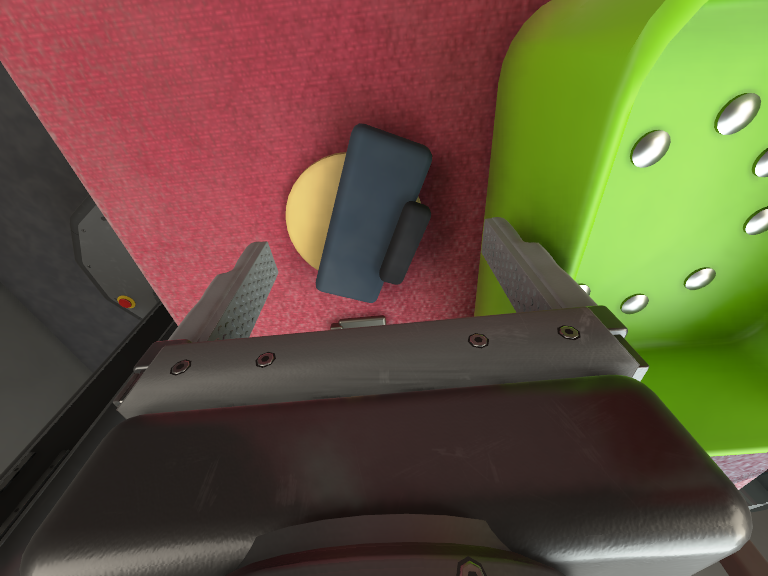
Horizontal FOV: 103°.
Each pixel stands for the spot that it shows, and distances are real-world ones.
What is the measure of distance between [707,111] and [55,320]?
1.933 m

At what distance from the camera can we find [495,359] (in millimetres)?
67

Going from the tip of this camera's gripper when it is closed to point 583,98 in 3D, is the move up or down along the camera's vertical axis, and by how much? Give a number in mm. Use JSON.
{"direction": "up", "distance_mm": 42}

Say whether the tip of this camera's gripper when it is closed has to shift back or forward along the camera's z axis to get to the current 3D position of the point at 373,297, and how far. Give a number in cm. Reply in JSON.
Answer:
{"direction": "forward", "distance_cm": 7.5}

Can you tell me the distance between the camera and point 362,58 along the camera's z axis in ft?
0.561

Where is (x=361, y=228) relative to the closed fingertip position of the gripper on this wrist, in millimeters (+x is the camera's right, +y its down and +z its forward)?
(-11, -17, 40)

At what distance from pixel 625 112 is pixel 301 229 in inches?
7.35

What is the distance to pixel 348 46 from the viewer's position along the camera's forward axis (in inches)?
6.61

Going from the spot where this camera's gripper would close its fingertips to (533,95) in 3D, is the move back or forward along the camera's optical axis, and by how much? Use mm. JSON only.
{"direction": "back", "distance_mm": 26}

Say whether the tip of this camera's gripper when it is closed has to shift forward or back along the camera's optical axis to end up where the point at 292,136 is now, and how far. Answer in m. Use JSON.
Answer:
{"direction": "forward", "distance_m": 0.031}

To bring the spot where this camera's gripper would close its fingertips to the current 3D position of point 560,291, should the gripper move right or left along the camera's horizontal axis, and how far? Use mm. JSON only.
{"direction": "right", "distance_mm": 62}

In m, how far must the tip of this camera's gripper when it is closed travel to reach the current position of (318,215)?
0.076

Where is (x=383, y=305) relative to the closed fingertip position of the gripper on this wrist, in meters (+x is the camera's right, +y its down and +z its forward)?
(0.003, 0.038, 0.114)

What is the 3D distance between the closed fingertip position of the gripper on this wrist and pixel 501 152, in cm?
9.4

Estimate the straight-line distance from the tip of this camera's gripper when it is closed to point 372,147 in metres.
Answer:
0.059

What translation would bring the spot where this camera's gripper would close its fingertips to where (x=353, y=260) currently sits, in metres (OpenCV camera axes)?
(-0.018, 0.002, 0.054)

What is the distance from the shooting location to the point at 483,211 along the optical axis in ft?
0.742

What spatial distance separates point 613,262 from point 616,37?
0.200 m

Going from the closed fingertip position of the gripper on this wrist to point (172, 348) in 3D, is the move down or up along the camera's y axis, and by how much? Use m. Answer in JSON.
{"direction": "down", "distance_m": 0.038}

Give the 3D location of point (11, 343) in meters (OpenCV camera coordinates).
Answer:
(-1.437, 0.214, 1.183)
